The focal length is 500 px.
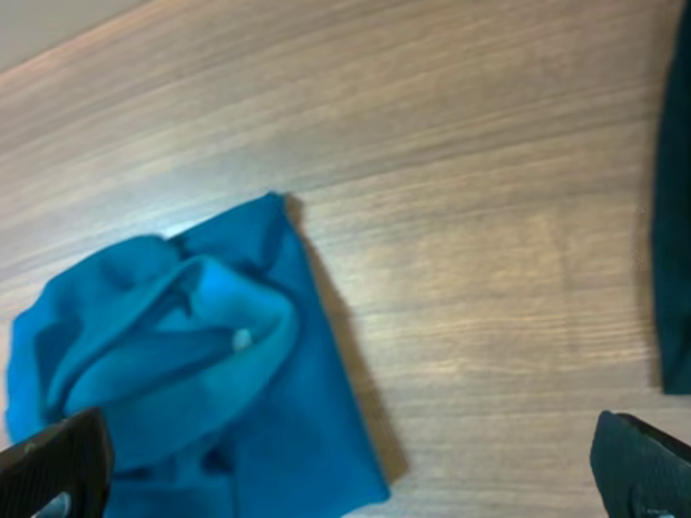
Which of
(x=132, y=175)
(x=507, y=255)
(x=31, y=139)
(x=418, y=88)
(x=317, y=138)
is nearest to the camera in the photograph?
(x=507, y=255)

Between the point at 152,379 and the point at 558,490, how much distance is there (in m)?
0.28

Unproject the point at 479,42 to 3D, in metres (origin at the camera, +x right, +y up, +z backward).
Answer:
(0.095, 0.153, -0.346)

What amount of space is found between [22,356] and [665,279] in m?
0.45

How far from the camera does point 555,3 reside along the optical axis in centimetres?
32.8

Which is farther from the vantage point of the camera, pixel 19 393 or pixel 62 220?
pixel 62 220

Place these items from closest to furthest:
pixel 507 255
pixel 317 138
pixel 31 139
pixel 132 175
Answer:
1. pixel 507 255
2. pixel 317 138
3. pixel 132 175
4. pixel 31 139

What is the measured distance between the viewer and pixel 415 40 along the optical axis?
1.201 feet

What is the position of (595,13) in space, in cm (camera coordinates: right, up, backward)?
(16.4, 16.1, -31.7)

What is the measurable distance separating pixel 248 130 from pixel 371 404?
240 mm

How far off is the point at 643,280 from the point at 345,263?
0.19 metres

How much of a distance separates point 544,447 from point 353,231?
190 mm

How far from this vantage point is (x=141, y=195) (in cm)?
45.5

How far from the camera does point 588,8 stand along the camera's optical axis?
320 millimetres

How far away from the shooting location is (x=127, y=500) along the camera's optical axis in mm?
344

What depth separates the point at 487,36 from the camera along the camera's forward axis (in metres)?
0.34

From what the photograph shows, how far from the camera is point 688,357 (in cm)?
26.4

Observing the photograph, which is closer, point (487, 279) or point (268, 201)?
point (487, 279)

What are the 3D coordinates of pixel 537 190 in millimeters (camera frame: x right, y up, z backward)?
(124, 44, -320)

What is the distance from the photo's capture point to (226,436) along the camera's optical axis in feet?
1.13

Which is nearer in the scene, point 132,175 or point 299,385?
point 299,385

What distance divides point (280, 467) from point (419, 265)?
0.17m

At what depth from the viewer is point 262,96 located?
41.6 centimetres
